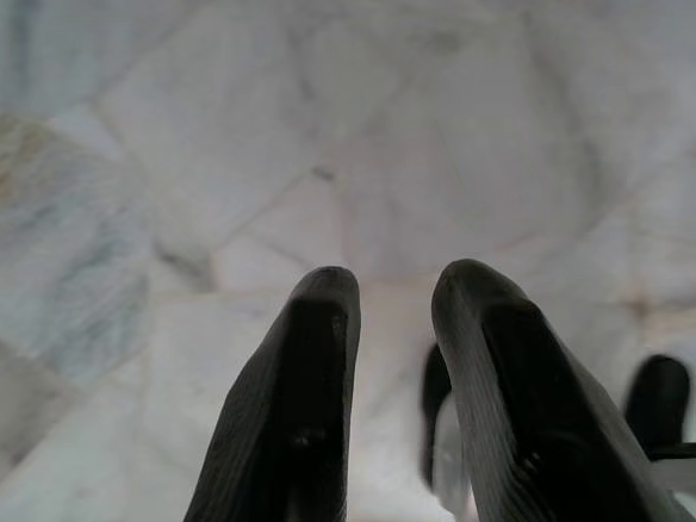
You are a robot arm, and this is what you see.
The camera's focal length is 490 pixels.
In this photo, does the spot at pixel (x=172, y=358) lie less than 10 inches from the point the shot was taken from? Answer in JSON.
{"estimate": false}
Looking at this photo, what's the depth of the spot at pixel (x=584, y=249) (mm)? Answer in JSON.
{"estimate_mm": 648}
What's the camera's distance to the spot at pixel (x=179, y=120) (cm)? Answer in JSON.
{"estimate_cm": 79.6}
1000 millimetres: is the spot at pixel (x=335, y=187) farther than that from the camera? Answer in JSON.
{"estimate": false}
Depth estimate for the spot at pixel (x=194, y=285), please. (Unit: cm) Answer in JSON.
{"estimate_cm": 72.1}
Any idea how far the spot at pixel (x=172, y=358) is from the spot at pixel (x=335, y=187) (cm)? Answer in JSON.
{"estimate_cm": 34.2}
